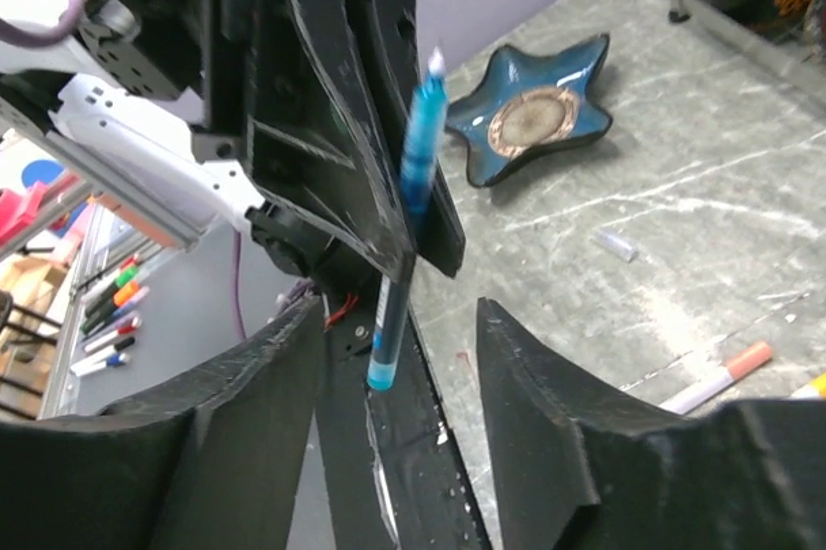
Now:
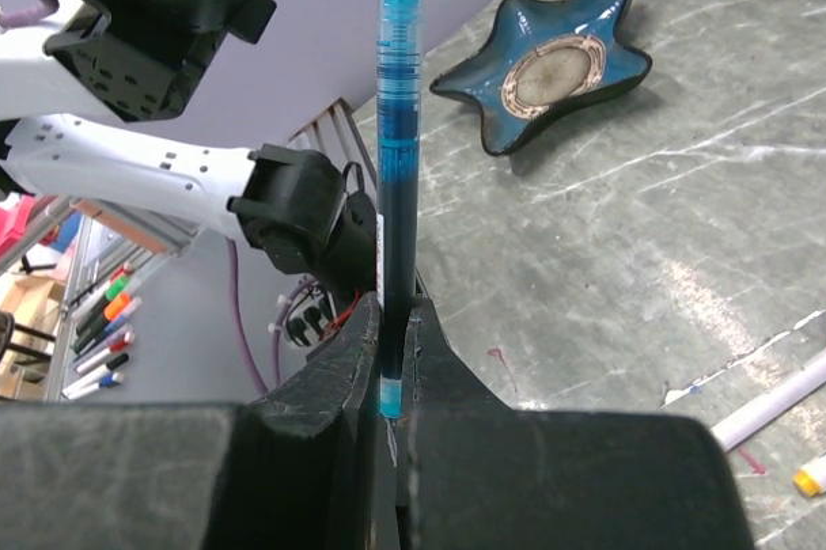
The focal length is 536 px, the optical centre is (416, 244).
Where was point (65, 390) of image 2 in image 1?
[73, 367]
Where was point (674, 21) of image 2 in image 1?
[638, 83]
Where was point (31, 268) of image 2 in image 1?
[29, 250]
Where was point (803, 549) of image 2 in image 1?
hidden
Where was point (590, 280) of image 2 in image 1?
[546, 300]
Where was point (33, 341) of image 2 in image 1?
[26, 321]
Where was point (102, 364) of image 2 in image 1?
[110, 345]
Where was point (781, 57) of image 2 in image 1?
[718, 126]
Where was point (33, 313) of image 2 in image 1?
[29, 293]
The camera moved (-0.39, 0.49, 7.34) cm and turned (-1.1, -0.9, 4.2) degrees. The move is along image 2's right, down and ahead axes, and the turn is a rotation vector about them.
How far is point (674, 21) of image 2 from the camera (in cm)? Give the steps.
Same point in image 1: (638, 83)
Lens distortion: small
With the camera's turn undone = (638, 83) rotated by (1.1, 0.9, -4.2) degrees = (636, 54)
Parallax in x = 636 - 674 = -38 px
Pixels from centre = 636 - 416 = 220 px
Depth = (focal length × move right - pixels from centre × move ahead) / parallax = (536 × (-0.39) - 220 × 7.34) / (-38) = (-209.04 - 1614.8) / (-38) = -1823.84 / (-38) = 48.0 cm
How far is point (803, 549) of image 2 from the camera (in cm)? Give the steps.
Same point in image 1: hidden, so can't triangulate
Depth ≈ 25.4 cm
